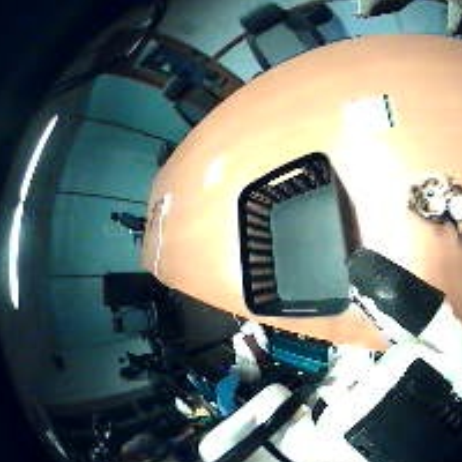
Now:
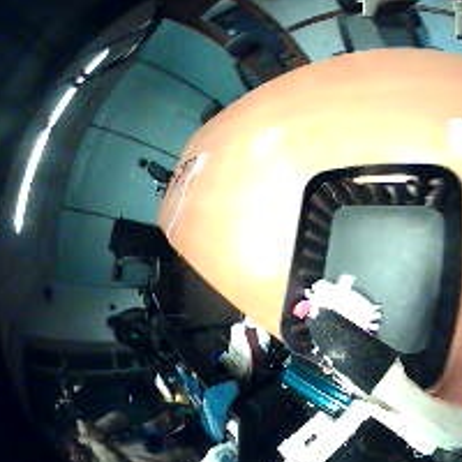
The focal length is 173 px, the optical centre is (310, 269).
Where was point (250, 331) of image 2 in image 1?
[248, 337]
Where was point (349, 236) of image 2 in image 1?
[286, 227]
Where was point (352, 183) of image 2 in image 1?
[270, 186]
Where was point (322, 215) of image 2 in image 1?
[259, 218]
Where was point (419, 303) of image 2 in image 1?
[343, 256]
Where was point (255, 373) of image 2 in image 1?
[263, 375]
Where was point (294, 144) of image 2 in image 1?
[235, 168]
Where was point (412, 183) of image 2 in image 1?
[307, 172]
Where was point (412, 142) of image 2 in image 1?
[315, 138]
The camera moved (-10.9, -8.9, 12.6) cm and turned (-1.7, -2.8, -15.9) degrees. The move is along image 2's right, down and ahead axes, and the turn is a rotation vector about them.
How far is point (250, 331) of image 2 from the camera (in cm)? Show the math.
Match in image 1: (248, 337)
Lens distortion: too large to triangulate
Estimated depth ≈ 114.1 cm
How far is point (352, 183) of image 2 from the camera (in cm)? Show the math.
Match in image 1: (270, 186)
Lens distortion: too large to triangulate
Estimated depth ≈ 33.3 cm
